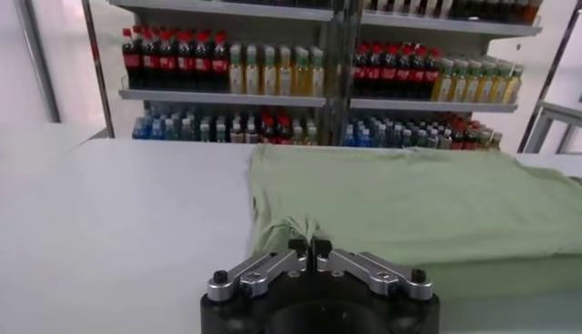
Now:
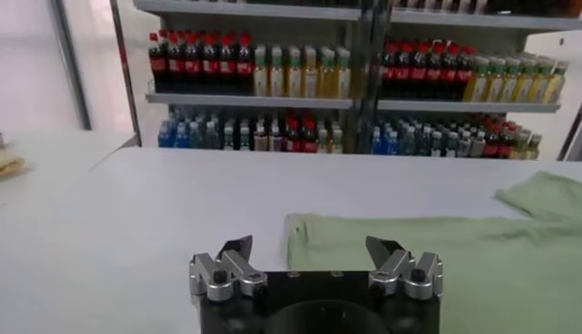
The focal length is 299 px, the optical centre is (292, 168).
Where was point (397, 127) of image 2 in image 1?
[370, 125]
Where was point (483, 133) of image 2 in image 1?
[449, 131]
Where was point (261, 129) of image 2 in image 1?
[237, 126]
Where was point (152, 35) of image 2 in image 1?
[125, 31]
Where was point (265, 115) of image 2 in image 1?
[241, 113]
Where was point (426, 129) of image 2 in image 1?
[396, 127]
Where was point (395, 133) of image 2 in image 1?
[367, 131]
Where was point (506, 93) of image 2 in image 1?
[469, 94]
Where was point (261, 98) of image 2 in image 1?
[237, 95]
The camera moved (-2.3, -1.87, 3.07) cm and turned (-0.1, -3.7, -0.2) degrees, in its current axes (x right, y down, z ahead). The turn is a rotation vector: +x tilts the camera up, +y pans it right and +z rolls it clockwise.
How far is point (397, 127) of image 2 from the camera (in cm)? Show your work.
Match in image 1: (370, 125)
Lens distortion: small
With the camera's turn undone = (370, 125) rotated by (0.1, 3.7, 0.2) degrees = (391, 124)
Parallax in x = 391 - 397 = -6 px, too small to triangulate
Depth ≈ 149.7 cm
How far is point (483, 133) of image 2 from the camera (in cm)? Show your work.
Match in image 1: (449, 131)
Lens distortion: small
With the camera's turn undone = (449, 131) rotated by (0.1, 3.7, 0.2) degrees = (475, 130)
Parallax in x = 475 - 483 = -8 px, too small to triangulate
Depth ≈ 145.4 cm
